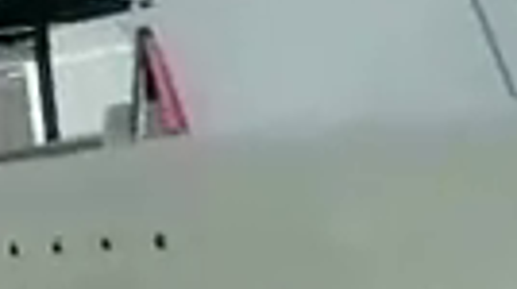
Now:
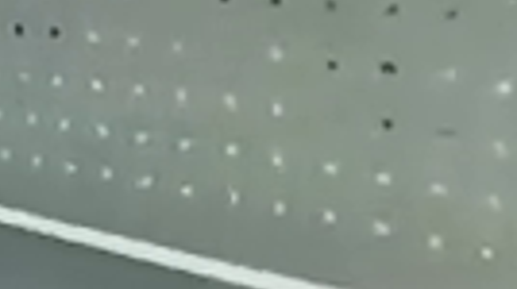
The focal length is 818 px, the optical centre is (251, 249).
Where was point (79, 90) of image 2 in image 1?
out of view
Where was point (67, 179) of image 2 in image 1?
out of view
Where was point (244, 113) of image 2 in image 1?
out of view
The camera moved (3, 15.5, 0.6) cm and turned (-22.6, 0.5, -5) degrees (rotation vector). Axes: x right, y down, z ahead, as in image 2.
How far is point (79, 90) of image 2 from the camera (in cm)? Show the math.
In image 1: out of view, so can't triangulate
Depth by eye: about 42.1 cm
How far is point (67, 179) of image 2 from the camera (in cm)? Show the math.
In image 1: out of view, so can't triangulate
Depth by eye: about 45.7 cm
